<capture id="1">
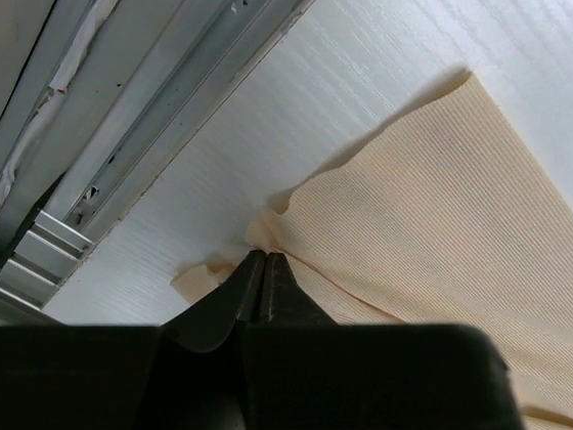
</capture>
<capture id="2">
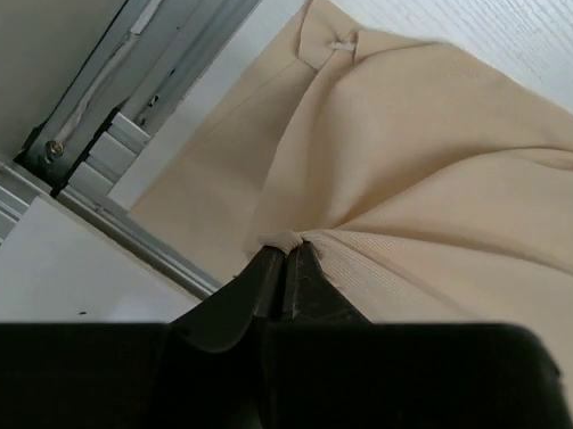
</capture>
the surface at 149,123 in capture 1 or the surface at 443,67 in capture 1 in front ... The surface at 443,67 in capture 1.
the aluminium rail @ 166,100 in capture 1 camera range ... 5.6 inches.
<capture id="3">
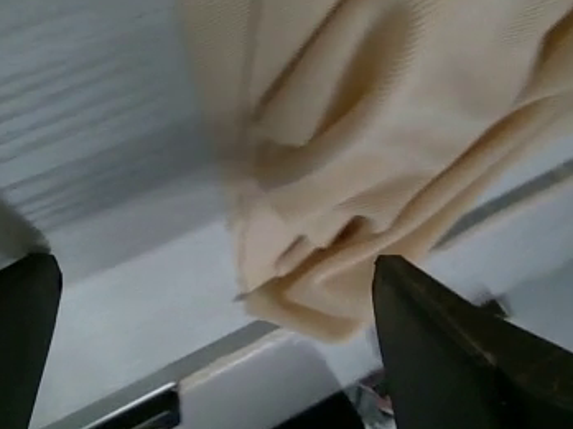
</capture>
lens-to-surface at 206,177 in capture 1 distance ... 5.6 inches.
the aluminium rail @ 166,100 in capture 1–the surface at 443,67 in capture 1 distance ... 3.6 inches.
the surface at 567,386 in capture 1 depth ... 7.5 inches.
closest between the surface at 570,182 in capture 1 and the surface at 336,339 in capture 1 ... The surface at 336,339 in capture 1.
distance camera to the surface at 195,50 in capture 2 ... 10.7 inches.
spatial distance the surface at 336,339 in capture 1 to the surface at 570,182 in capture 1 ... 5.1 inches.
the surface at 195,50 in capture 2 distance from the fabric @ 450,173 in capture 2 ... 6.6 inches.
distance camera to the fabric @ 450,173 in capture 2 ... 9.6 inches.
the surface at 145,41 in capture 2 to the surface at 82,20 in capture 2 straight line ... 2.0 inches.
